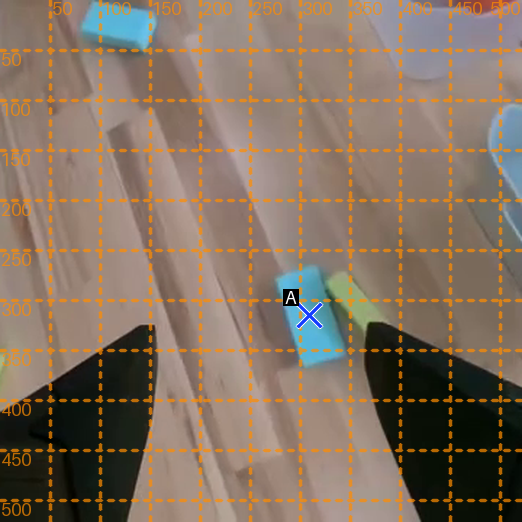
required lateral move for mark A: Right
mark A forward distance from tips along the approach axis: 17.5 centimeters
